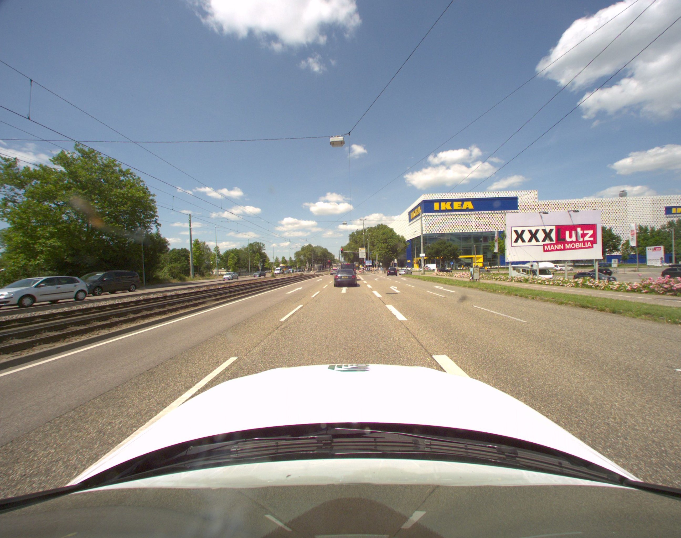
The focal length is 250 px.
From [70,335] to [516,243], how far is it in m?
27.3

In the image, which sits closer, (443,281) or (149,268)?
(443,281)

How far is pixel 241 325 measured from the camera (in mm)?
6960

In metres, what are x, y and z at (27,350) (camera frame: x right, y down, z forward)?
(-6.67, 1.72, 5.34)

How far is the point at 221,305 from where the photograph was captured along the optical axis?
10900 mm

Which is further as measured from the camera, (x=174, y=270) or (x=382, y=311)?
(x=174, y=270)

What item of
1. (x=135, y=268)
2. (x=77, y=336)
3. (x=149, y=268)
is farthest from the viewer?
(x=149, y=268)

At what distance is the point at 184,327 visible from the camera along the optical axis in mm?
6883

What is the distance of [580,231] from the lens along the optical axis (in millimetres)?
22023

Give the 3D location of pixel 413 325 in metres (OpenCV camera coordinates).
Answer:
(1.78, 1.48, 6.63)

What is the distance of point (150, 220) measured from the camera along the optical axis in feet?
108

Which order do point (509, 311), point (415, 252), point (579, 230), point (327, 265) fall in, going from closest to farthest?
1. point (509, 311)
2. point (579, 230)
3. point (327, 265)
4. point (415, 252)

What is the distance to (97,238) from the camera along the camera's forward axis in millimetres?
29027

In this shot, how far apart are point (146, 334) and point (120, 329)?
796 mm

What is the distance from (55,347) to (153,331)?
1752 mm

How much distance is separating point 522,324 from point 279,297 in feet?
34.4

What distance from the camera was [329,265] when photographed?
67.9 meters

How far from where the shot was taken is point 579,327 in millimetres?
6124

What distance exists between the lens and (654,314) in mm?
6954

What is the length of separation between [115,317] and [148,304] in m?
2.98

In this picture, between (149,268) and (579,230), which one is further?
(149,268)

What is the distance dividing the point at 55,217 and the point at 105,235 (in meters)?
3.82

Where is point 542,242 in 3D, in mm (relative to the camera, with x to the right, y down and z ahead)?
(17191, -2178, 22168)
